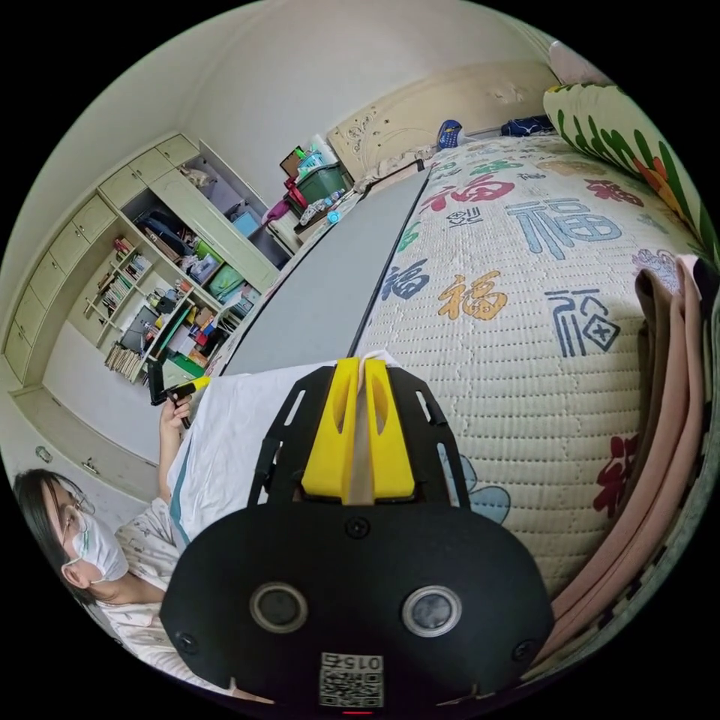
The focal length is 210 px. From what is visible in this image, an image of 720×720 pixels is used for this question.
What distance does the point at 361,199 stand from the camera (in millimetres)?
1088

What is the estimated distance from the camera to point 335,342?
274 mm

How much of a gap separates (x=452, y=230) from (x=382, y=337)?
21.8 centimetres

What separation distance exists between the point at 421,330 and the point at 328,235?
83.4cm

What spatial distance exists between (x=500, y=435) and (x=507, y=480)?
0.029 m

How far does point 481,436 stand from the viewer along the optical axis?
0.124 m

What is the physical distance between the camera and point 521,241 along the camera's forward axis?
0.182 metres

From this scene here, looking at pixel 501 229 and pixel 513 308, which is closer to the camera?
pixel 513 308

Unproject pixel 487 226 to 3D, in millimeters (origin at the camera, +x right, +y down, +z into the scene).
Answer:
(186, -200, 233)

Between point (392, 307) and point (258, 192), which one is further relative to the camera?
point (258, 192)

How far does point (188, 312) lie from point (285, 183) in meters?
1.857

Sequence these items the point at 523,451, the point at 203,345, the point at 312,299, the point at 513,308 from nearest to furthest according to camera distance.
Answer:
the point at 523,451
the point at 513,308
the point at 312,299
the point at 203,345

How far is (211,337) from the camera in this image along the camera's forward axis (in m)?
2.396

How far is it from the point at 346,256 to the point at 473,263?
0.324 meters

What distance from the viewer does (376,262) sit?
0.343 m

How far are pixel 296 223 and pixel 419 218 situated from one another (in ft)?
7.369

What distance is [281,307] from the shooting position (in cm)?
51.9

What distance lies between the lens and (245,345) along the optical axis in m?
0.536

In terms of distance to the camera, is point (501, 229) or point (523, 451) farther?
point (501, 229)

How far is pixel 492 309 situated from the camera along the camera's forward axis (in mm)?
166

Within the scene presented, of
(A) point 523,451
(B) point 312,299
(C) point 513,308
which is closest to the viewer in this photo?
(A) point 523,451

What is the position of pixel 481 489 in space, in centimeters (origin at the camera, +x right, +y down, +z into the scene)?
(7.6, 7.6, 10.5)

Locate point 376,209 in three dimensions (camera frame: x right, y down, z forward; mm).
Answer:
(68, -540, 622)
